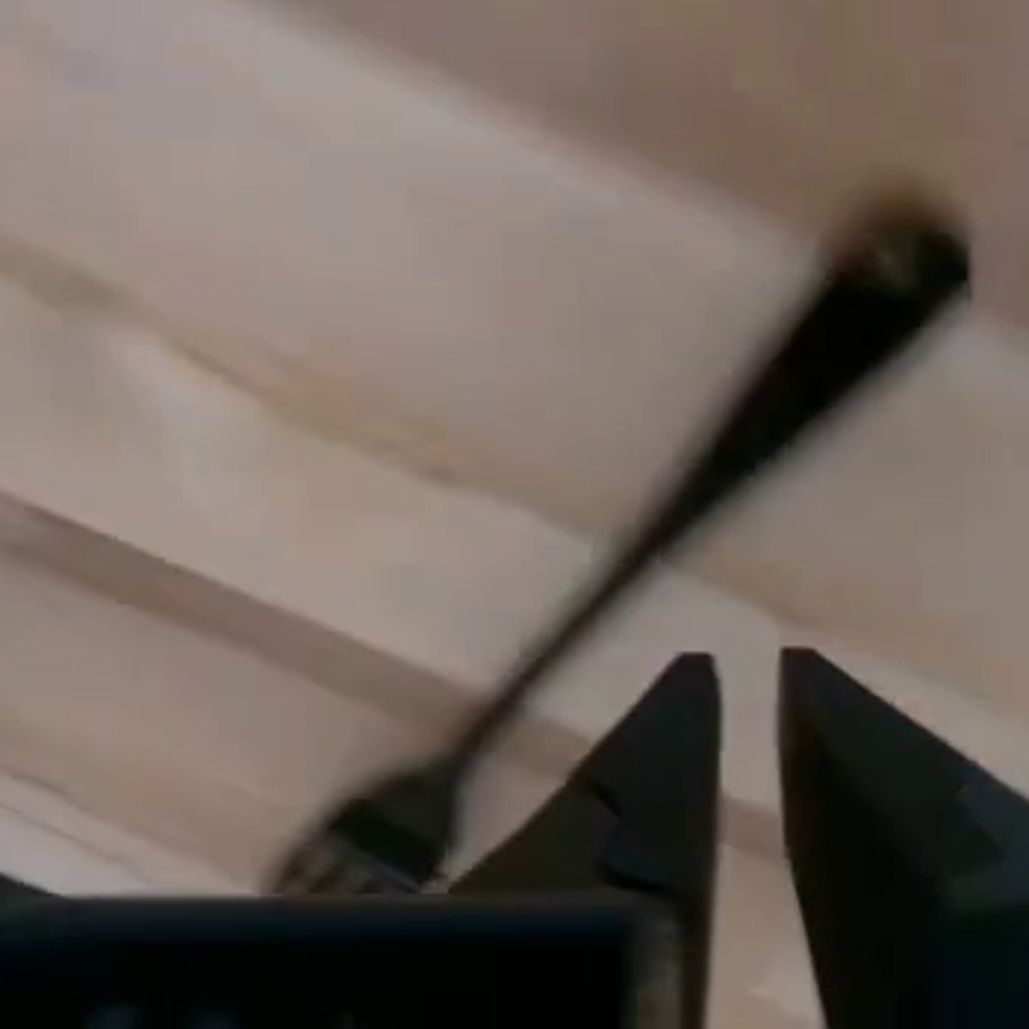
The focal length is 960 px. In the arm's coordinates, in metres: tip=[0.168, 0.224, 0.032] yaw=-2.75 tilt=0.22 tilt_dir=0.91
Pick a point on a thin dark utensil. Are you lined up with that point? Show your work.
Thin dark utensil: pixel (378, 841)
Going straight down, the gripper lands at: (777, 528)
Error right in the image ≈ -0.072 m
Error up in the image ≈ -0.072 m
Image right, in the arm's axes = (cos(yaw), sin(yaw)) = (cos(-2.75), sin(-2.75)) = (-0.924, -0.382)
Image up, in the arm's axes = (-sin(yaw), cos(yaw)) = (0.382, -0.924)
Move = error right · image right + error up · image up = -0.072 · (-0.924, -0.382) + (-0.072) · (0.382, -0.924) = (0.039, 0.094) m
Goal = tip + move = (0.168, 0.224) + (0.039, 0.094) = (0.207, 0.318) m
Length of the move = √(0.039² + 0.094²) = 0.102 m
Lined up (within 0.02 m)? 0.102 ≥ 0.02, so no
